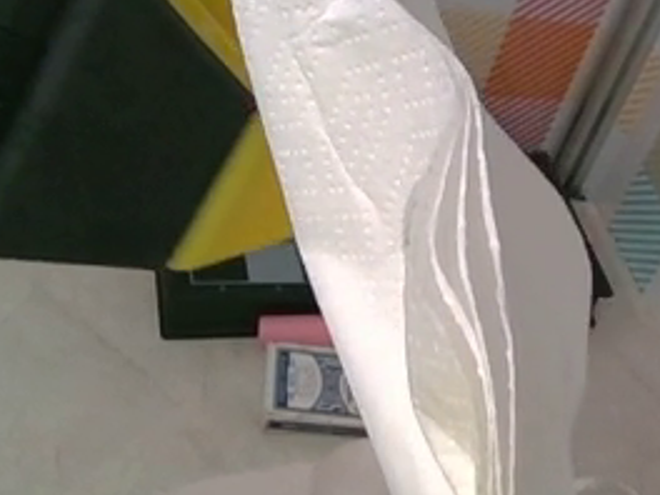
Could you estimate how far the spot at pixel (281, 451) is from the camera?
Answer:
roughly 68 centimeters
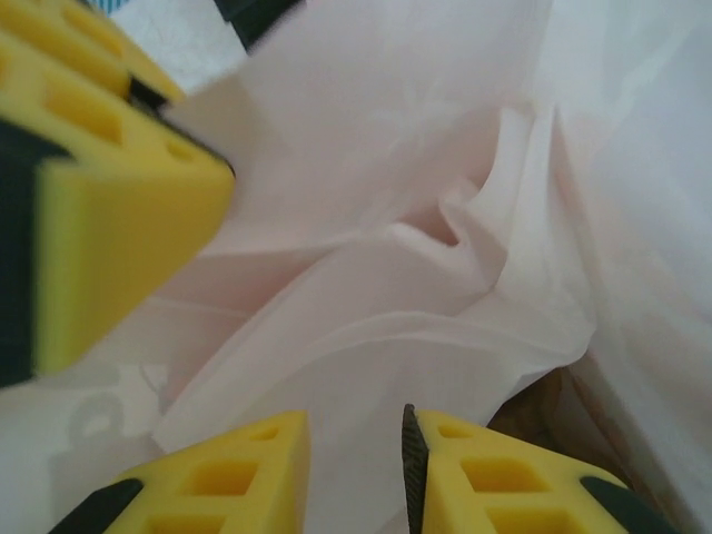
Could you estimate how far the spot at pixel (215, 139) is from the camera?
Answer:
roughly 7 centimeters
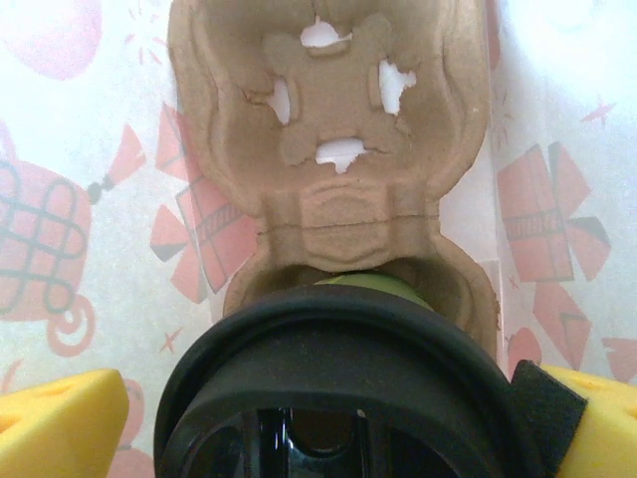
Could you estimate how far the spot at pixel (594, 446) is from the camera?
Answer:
roughly 7 centimeters
